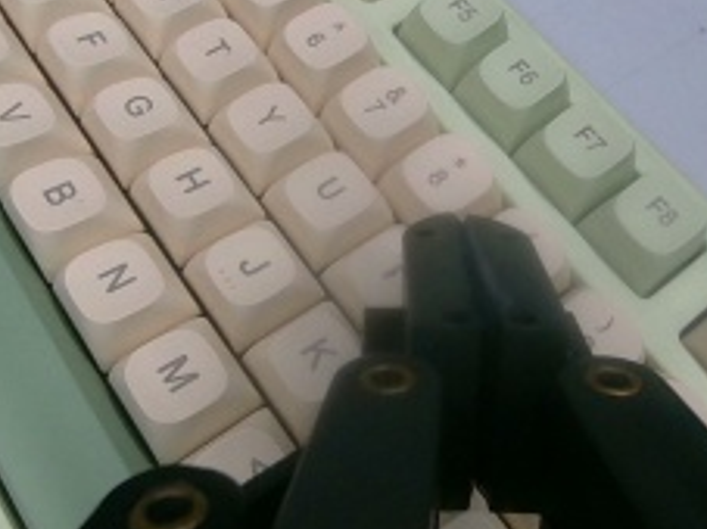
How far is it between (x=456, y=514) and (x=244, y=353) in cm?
4.1

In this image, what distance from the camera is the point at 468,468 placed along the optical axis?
7.9 centimetres

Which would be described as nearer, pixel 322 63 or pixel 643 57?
pixel 322 63

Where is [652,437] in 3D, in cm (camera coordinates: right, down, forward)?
(2.8, 1.6, 6.1)

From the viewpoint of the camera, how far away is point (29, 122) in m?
0.12

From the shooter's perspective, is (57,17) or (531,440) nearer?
(531,440)

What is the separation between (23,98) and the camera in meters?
0.12

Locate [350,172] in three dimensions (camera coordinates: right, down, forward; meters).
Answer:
(0.000, -0.016, 0.121)

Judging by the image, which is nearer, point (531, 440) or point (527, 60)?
point (531, 440)

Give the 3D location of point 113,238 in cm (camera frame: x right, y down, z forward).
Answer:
(-3.9, -0.4, 11.4)

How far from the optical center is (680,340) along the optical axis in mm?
117

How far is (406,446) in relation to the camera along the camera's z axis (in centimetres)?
6.2

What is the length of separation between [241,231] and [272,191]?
11mm

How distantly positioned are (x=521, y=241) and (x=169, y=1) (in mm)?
89

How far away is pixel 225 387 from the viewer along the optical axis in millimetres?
104

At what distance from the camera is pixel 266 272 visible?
112mm

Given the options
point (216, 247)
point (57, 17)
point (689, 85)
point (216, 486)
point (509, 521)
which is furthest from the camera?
point (689, 85)

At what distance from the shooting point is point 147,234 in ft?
0.40

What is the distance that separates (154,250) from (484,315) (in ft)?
0.20

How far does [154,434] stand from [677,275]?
0.09 meters

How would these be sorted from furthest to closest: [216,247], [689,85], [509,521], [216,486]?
1. [689,85]
2. [216,247]
3. [509,521]
4. [216,486]

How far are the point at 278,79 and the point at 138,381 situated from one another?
0.06 meters

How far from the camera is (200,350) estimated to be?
10.6 centimetres
